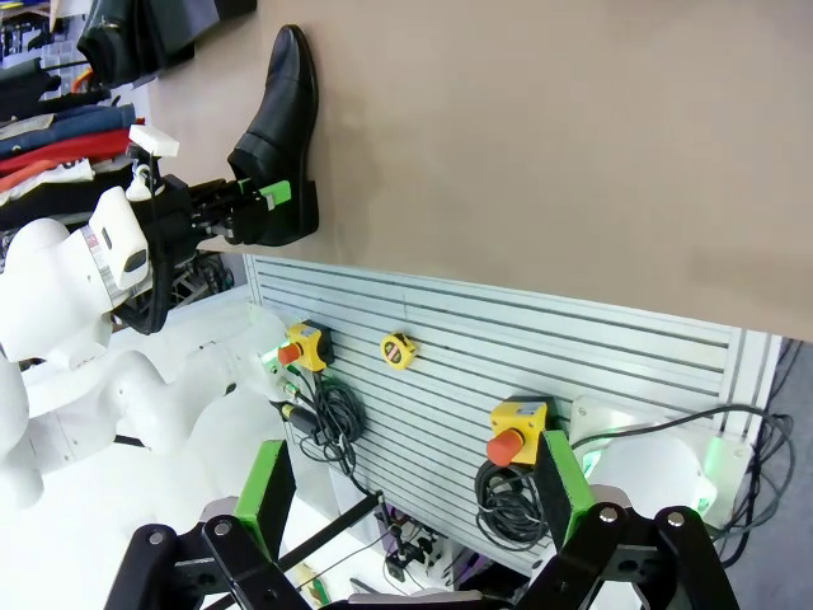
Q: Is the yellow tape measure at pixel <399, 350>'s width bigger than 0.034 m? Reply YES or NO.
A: YES.
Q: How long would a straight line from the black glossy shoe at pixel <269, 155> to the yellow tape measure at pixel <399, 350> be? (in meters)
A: Approx. 0.383 m.
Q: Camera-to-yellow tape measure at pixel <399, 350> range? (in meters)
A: Approx. 0.751 m.
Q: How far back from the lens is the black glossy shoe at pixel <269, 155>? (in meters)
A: Approx. 0.486 m.
